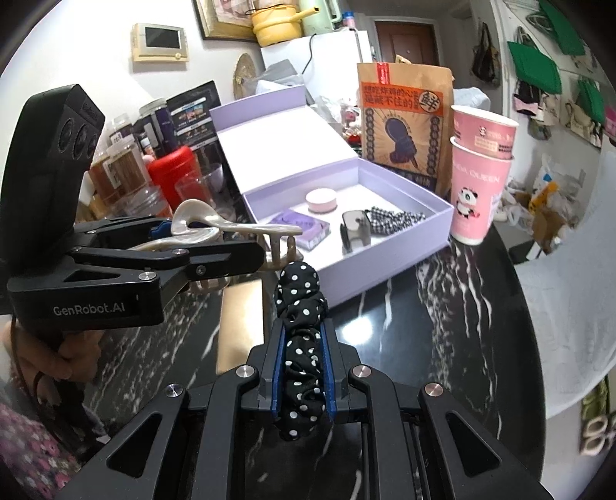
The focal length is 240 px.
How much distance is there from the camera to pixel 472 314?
20.2cm

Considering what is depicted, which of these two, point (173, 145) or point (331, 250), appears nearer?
point (331, 250)

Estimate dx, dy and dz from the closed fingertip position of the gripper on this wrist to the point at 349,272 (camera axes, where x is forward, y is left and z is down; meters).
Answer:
(0.099, -0.044, -0.027)

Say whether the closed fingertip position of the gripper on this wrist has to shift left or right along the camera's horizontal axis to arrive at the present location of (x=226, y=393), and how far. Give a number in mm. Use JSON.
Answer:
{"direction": "left", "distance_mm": 26}

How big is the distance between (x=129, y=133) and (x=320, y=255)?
1.544 feet

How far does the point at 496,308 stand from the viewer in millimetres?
196

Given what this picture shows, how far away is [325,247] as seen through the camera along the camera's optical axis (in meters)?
0.317

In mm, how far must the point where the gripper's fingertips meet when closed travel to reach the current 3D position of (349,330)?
109

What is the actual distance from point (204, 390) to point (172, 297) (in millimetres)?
39

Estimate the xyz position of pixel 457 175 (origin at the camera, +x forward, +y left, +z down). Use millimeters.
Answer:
(231, -188, -106)

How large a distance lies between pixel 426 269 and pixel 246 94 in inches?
29.77

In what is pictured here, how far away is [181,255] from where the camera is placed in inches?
3.74

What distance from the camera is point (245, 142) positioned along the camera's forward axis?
41.9 cm

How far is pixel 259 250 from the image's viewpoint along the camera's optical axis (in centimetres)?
12.8

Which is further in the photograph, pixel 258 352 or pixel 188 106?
pixel 188 106

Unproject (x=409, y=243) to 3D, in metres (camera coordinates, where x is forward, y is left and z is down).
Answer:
(0.243, -0.117, -0.021)

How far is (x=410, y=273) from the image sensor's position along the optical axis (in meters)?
0.260

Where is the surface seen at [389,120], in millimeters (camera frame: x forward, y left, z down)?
(316, -139, -230)

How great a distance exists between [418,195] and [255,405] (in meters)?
0.326

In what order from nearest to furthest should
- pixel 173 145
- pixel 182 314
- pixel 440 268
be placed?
pixel 440 268 → pixel 182 314 → pixel 173 145

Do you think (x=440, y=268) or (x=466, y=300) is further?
(x=440, y=268)

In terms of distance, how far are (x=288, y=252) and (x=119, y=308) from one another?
0.099m

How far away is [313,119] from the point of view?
44.9cm

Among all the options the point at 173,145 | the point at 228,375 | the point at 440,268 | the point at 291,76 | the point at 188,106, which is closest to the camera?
the point at 228,375

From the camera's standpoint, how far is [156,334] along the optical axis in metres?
0.260

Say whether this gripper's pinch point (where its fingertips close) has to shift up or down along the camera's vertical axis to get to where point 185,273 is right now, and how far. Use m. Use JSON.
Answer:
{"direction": "up", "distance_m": 0.032}

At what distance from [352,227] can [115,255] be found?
0.235m
